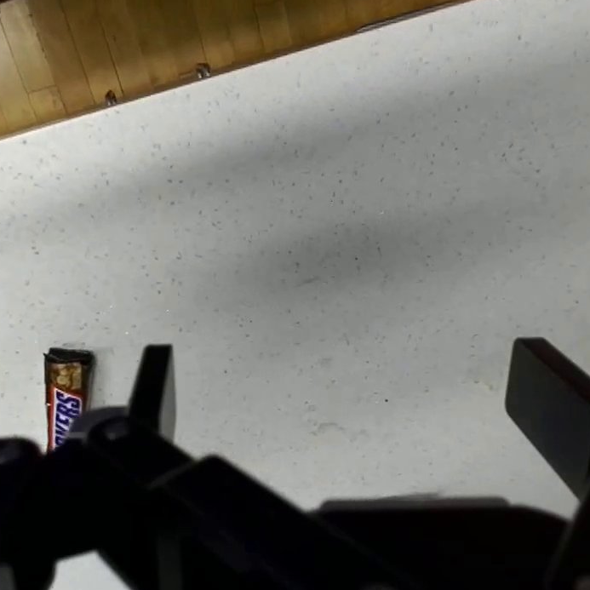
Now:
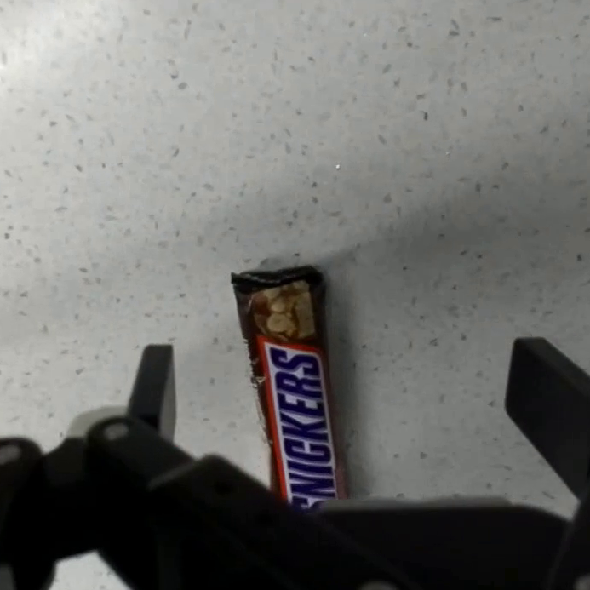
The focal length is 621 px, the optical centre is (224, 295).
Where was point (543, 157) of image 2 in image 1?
[213, 321]
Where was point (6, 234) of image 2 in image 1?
out of view
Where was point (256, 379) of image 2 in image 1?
[47, 404]
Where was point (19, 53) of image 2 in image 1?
out of view
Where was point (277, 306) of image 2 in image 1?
[63, 372]
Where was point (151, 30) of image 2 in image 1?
[24, 224]
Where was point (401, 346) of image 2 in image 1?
[129, 397]
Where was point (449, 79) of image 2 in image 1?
[173, 277]
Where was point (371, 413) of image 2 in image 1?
hidden
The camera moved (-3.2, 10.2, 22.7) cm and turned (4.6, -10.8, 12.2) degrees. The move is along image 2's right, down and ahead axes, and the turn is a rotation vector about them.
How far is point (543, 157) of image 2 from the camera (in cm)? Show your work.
In image 1: (213, 321)
Lens distortion: small
With the camera's turn undone = (213, 321) rotated by (-4.6, 10.8, -12.2) degrees = (342, 361)
Shift in y = 361 − 157 = 204 px
Pixels from centre = 361 − 295 = 66 px
Depth = (focal length × move down − pixels from centre × move ahead) ÷ shift = (621 × 10.2 − 66 × 22.7) ÷ 204 = (6334.2 − 1498.2) ÷ 204 = 4836 ÷ 204 = 23.7 cm
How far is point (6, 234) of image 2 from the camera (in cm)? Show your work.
In image 1: out of view, so can't triangulate
Depth ≈ 23.8 cm
